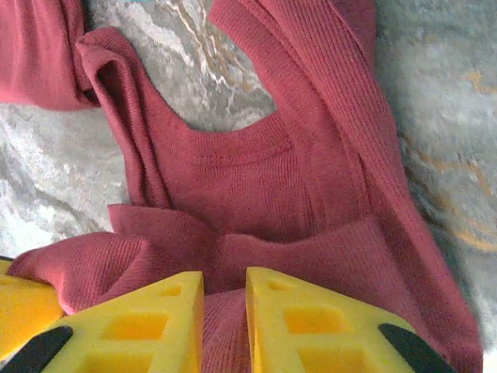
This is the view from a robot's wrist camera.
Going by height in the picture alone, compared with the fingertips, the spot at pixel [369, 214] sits higher.
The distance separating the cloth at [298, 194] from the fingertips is 3.6 in.
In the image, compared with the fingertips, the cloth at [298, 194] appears higher.
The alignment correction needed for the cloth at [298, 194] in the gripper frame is 1.4 in right and 0.9 in down.
